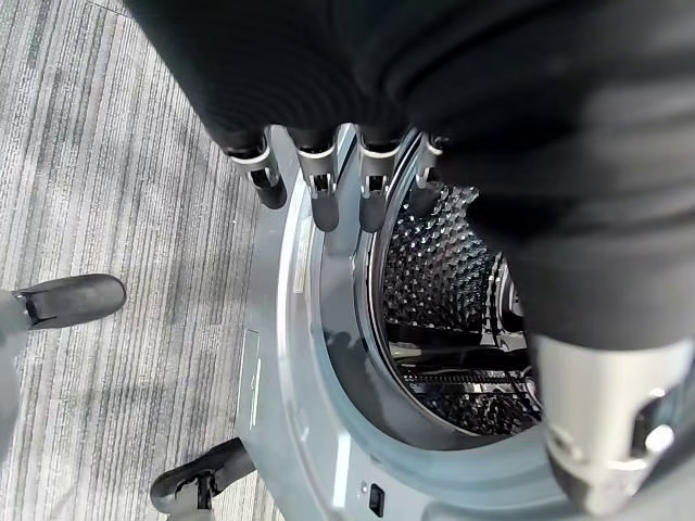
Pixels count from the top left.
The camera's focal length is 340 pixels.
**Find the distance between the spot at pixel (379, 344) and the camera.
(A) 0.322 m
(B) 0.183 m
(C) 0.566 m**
A

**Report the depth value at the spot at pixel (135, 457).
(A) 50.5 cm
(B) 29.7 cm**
A

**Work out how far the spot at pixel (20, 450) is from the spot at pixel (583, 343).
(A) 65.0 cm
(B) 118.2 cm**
A

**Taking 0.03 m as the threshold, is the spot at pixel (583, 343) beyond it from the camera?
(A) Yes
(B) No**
A

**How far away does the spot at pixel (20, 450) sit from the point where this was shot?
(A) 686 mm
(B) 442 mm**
B

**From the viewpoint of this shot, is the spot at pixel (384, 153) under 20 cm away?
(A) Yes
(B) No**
A

